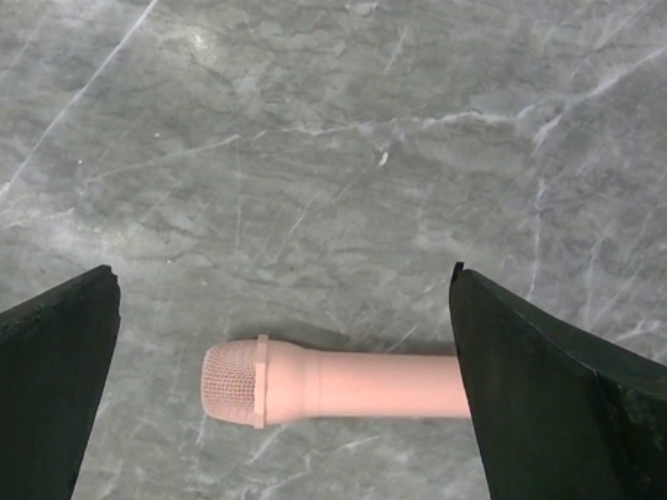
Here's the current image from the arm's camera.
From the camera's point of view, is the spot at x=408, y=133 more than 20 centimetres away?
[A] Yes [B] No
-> A
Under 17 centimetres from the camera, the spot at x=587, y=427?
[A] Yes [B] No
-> A
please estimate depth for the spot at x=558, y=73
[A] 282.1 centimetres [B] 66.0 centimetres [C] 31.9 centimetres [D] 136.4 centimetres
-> C
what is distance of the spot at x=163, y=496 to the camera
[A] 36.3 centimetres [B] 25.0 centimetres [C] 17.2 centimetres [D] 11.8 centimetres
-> A
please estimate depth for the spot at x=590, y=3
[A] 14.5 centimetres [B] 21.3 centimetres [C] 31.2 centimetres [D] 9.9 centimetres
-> C
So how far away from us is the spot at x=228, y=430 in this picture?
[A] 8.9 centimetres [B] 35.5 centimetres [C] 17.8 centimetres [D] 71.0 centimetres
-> B
